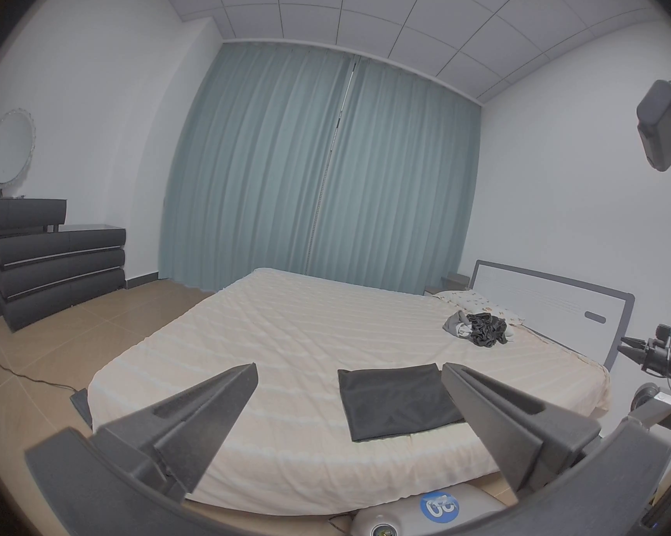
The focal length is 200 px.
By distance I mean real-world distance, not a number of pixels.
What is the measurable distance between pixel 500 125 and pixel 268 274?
110.82 inches

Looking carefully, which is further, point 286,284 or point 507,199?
point 507,199

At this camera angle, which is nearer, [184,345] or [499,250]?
[184,345]

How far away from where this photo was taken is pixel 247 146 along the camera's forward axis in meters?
1.72

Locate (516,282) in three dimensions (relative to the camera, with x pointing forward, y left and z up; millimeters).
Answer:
(1262, -1462, -117)

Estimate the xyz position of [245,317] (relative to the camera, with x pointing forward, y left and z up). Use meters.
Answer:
(0.686, 0.326, -0.180)

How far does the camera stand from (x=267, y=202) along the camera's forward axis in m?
1.83

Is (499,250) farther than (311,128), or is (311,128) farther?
(311,128)

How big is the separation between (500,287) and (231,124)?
300.1 cm

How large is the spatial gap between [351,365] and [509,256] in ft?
5.74

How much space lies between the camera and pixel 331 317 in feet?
2.87

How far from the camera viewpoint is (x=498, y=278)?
145.9cm

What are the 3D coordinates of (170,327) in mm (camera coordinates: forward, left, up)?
(479, 484, -170)

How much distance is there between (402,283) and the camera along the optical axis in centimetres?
207.7

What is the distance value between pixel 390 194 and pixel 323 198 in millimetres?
668

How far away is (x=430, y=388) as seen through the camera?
0.45 m

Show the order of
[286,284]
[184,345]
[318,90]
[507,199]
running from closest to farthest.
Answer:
[184,345] < [286,284] < [507,199] < [318,90]

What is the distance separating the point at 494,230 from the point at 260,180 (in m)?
2.33

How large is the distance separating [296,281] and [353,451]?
120.3 cm

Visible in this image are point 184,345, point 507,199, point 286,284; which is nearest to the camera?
point 184,345

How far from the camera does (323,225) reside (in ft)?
6.29

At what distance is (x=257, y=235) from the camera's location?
1.88 metres

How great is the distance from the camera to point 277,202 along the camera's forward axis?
1.84 m
